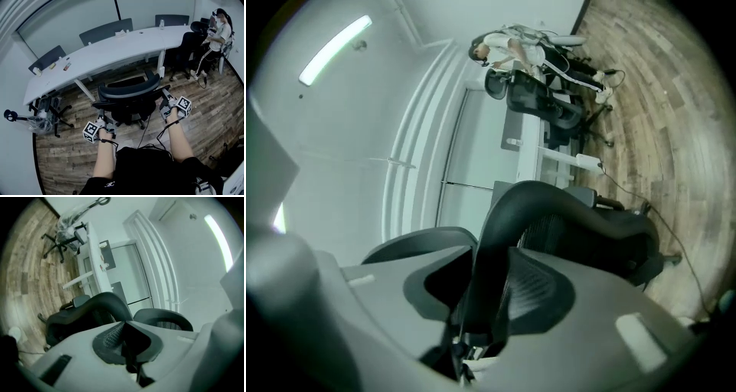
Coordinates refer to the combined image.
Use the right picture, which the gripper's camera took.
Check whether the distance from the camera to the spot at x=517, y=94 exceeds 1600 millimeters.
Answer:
No.
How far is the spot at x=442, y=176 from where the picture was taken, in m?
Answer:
Approximately 1.610 meters.
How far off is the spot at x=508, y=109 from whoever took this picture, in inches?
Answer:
Approximately 53.4 inches.
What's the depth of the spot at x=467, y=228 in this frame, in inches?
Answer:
Approximately 63.0 inches.
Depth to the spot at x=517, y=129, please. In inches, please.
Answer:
Approximately 52.4 inches.
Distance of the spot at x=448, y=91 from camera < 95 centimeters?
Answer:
No.
